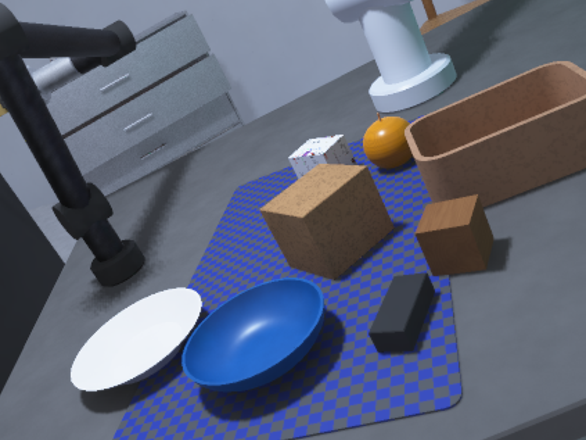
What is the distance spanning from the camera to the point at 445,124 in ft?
2.258

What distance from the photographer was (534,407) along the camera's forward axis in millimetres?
385

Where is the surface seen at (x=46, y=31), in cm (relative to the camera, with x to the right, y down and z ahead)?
(-30.4, -23.1, 76.6)

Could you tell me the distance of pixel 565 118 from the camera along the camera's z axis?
1.853 feet

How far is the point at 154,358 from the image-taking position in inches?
24.42

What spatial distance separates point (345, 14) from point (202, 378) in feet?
1.953

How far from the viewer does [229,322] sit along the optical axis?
58.7cm

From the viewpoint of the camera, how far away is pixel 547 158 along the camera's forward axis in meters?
0.581

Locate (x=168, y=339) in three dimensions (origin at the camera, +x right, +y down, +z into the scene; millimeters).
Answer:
(-130, 124, 642)

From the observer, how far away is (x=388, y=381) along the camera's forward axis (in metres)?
0.455

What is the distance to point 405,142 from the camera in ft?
2.416

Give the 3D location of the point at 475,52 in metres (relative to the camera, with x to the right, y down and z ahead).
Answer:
(0.284, -0.261, 1.016)

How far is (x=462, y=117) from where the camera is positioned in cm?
68.5
